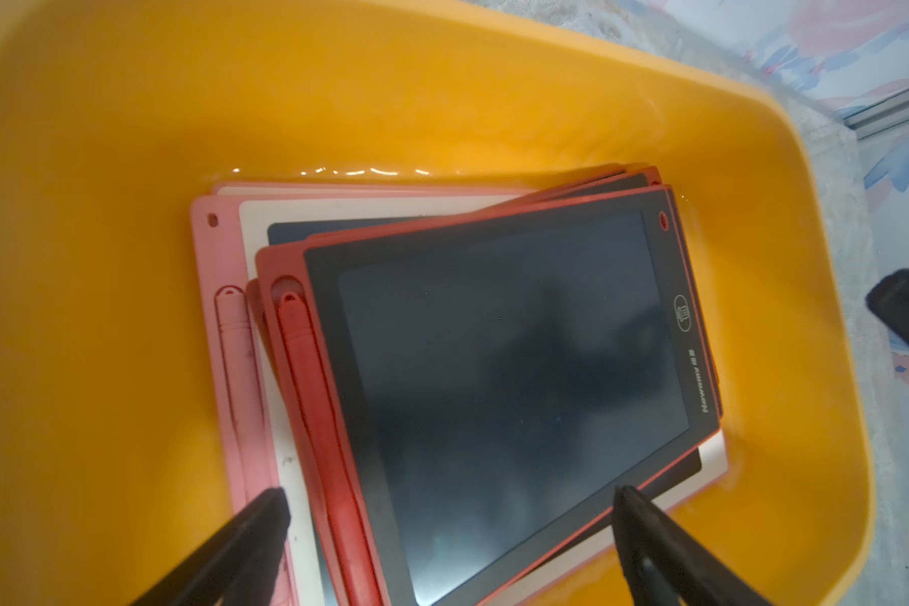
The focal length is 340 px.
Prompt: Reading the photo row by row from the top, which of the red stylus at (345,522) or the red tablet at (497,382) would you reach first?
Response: The red tablet

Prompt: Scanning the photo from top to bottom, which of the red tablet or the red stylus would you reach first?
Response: The red tablet

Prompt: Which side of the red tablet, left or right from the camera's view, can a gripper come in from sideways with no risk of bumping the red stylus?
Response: Right

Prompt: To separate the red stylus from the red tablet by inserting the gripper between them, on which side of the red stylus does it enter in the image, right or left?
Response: Right

